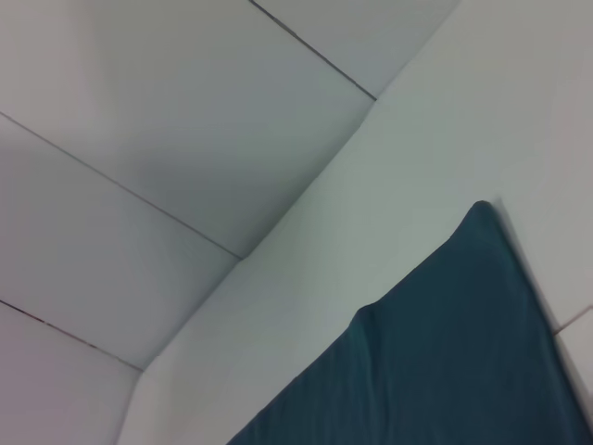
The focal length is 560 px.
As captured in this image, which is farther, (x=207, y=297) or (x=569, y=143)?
(x=207, y=297)

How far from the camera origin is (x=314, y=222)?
2.819 feet

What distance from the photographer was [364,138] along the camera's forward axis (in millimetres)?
874

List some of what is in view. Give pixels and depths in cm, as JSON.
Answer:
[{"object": "shirt", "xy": [444, 342], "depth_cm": 44.5}]

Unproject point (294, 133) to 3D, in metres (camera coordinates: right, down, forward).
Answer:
(-0.012, -0.156, 0.947)

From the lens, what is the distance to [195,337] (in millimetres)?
1071

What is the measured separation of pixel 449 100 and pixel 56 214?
74.6 cm

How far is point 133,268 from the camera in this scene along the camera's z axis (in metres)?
1.11

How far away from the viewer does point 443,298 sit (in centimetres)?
47.6

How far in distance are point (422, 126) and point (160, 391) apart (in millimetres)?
705

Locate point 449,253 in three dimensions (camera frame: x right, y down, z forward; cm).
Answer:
(13.3, 2.5, 50.3)

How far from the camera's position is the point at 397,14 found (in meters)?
0.85

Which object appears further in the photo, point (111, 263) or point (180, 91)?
point (111, 263)

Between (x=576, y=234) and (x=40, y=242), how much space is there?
98.1cm

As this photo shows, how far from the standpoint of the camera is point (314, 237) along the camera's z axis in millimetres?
824

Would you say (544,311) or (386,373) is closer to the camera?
(544,311)

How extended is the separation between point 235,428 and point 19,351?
2.129ft

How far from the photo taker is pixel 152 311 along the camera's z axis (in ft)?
3.86
